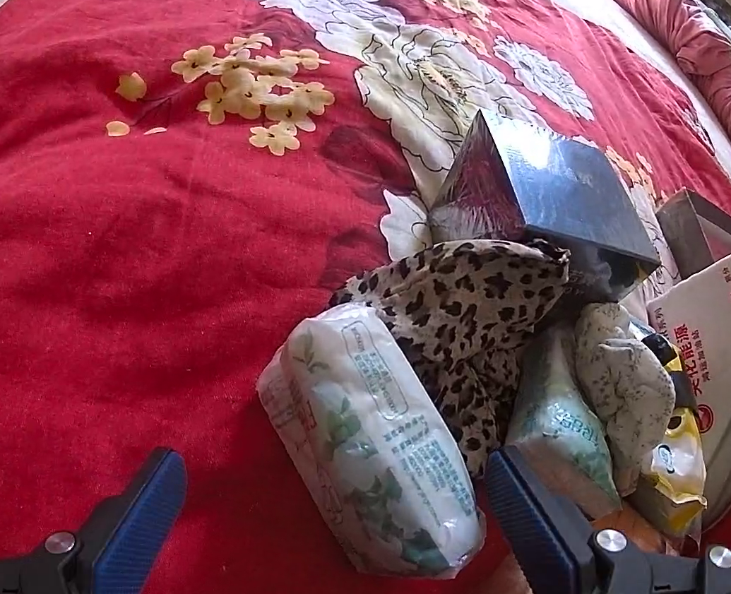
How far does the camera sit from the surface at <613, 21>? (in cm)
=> approximately 63.1 cm
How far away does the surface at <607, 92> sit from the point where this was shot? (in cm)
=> approximately 38.4 cm
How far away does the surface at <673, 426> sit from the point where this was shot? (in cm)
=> approximately 14.0 cm
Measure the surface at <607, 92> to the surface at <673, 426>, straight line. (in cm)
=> approximately 39.4 cm
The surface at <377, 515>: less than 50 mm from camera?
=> no
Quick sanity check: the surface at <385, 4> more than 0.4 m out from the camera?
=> no
